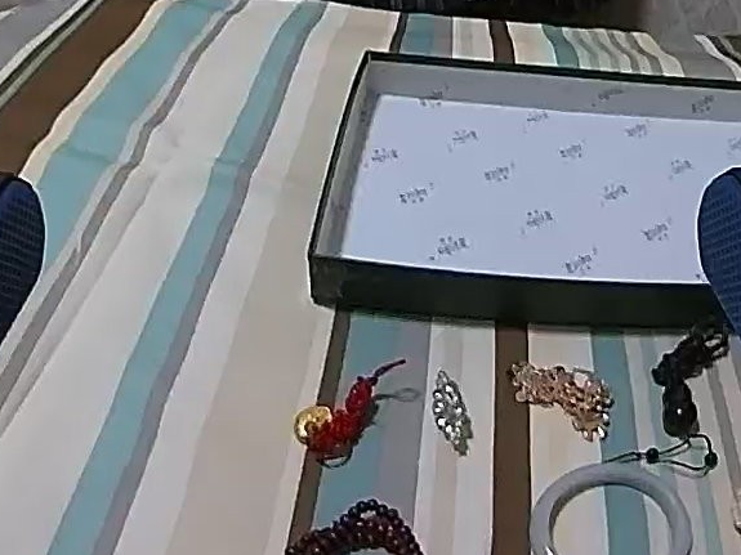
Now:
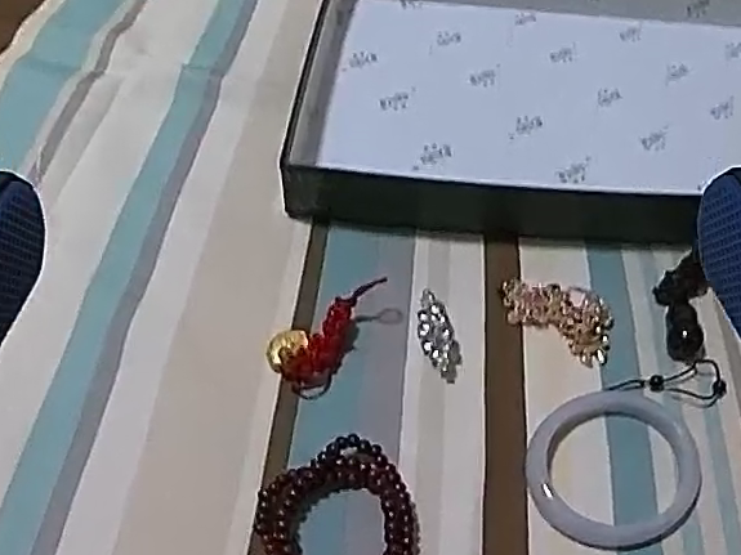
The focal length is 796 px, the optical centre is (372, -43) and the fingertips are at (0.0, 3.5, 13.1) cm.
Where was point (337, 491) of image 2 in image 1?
[357, 550]
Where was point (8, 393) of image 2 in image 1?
[46, 458]
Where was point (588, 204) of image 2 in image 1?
[593, 293]
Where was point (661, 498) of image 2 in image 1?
out of view
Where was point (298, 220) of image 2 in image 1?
[323, 307]
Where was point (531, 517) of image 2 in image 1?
out of view
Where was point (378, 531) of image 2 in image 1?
out of view
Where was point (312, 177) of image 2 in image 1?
[337, 267]
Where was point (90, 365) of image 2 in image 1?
[129, 437]
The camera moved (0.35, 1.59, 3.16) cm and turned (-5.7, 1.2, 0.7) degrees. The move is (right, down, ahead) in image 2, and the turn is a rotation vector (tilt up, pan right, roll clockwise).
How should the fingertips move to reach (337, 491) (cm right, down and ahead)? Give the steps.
Match in image 1: (357, 550)
Lens distortion: too large to triangulate
Depth by eye: about 24.3 cm
Right of the camera: about -1.3 cm
Down from the camera: about 19.6 cm
From the fingertips = (right, down, depth) - fingertips = (-1.3, 19.6, 24.3) - (0.0, 3.5, 13.1) = (-1.3, 16.1, 11.2) cm
Would the fingertips close on that exact spot? no
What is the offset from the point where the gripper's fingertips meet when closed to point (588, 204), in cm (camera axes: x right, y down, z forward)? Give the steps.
Match in image 1: (593, 293)
Lens distortion: too large to triangulate
Depth by eye: about 34.5 cm
Right of the camera: about 9.9 cm
Down from the camera: about 11.4 cm
From the fingertips = (right, down, depth) - fingertips = (9.9, 11.4, 34.5) - (0.0, 3.5, 13.1) = (9.9, 7.9, 21.4) cm
Would the fingertips close on that exact spot? no
